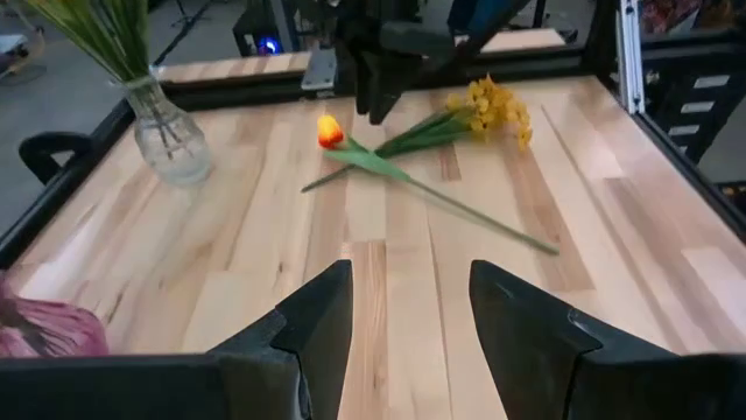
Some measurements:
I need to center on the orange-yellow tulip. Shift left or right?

left

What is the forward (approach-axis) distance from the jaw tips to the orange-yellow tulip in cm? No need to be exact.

38

